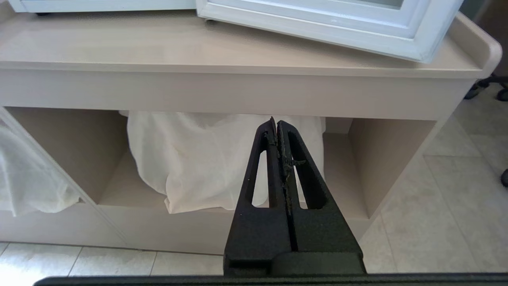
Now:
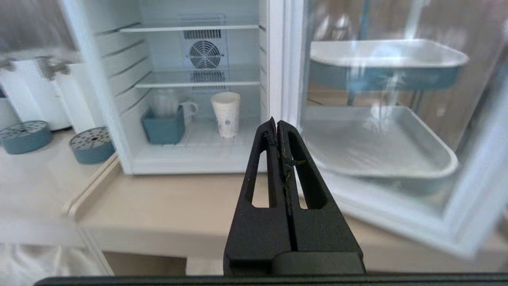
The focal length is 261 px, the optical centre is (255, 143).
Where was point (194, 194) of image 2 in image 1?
[106, 33]
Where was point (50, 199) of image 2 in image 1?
out of view
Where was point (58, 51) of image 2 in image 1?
out of view
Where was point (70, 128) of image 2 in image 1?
out of view
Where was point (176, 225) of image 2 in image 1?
[74, 59]
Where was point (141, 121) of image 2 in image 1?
out of view
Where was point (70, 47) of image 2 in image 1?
out of view
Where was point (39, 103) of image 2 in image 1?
out of view
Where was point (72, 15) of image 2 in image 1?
out of view
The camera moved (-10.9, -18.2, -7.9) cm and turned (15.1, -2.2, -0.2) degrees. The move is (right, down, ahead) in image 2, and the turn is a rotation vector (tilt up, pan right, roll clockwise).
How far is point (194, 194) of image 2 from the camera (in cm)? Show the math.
In image 1: (106, 33)
Lens distortion: small
Corrected for the turn = (106, 33) rotated by (-15.1, 2.2, 0.2) degrees = (129, 108)
Disparity in y = 108 - 194 = -86 px
Pixels from centre = 108 - 143 = -35 px
Depth = (focal length × move down - pixels from centre × move ahead) / disparity = (261 × (-18.2) - (-35) × (-7.9)) / (-86) = (-4750.2 - 276.5) / (-86) = -5026.7 / (-86) = 58.4 cm
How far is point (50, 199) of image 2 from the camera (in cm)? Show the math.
In image 1: out of view, so can't triangulate
Depth ≈ 58.4 cm
